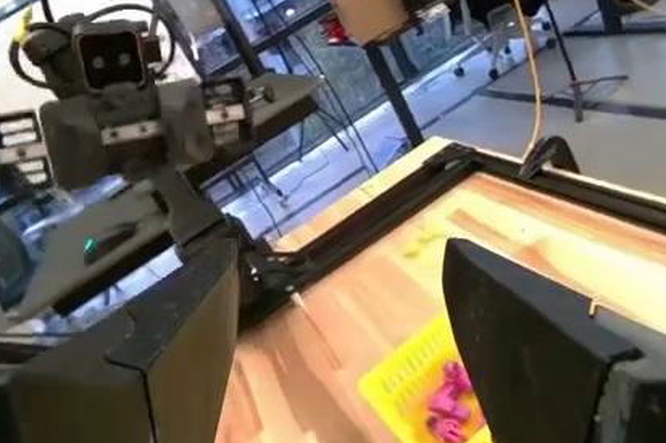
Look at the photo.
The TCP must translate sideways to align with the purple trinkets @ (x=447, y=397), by 10.7 centimetres right.
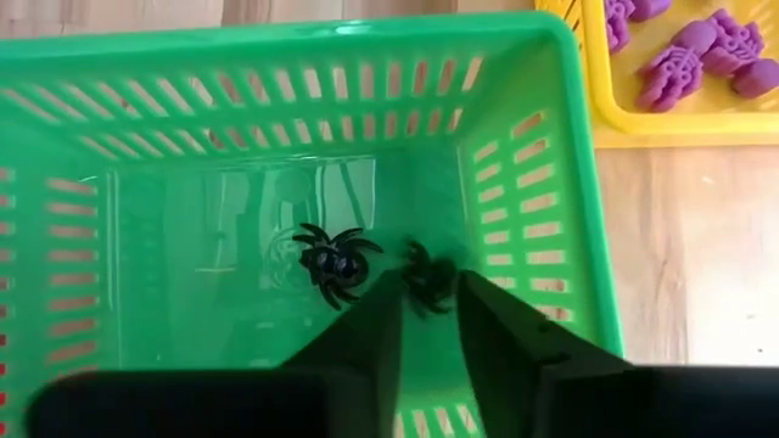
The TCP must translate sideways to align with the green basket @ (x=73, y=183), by 11.2 centimetres left.
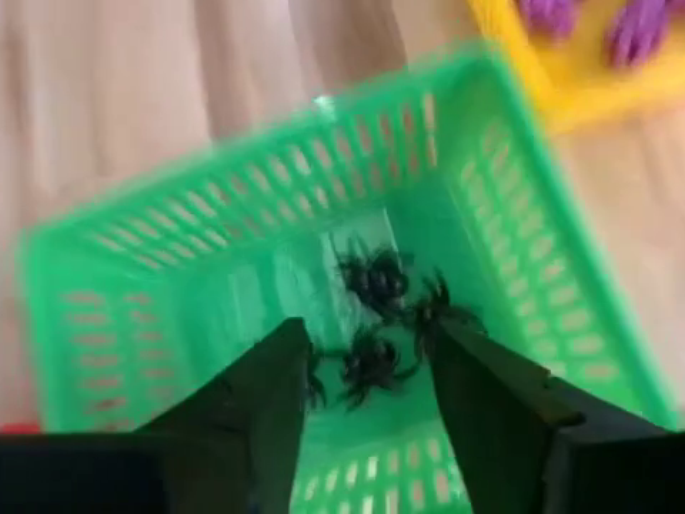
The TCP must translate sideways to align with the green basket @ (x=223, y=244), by 5.2 centimetres left.
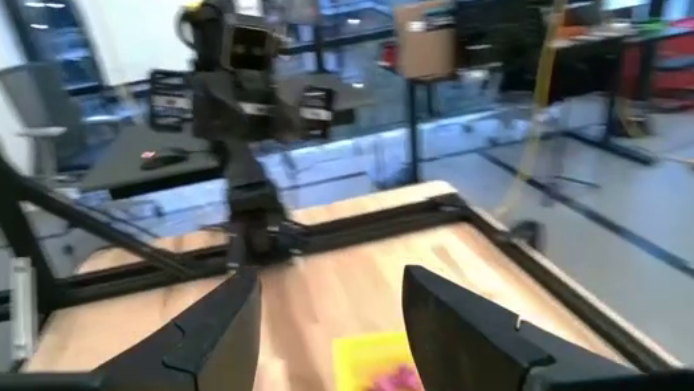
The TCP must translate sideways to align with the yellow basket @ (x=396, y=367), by 9.9 centimetres right.
